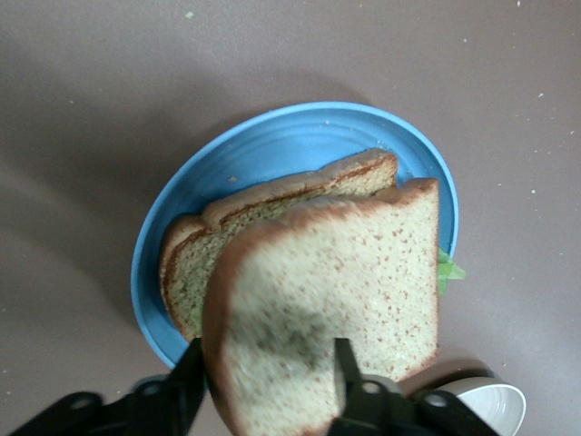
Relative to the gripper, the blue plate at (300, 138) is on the right.
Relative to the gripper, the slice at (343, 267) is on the right.
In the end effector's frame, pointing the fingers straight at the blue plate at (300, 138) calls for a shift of 14 millimetres right and 103 millimetres up.
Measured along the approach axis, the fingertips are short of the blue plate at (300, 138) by 28 millimetres.
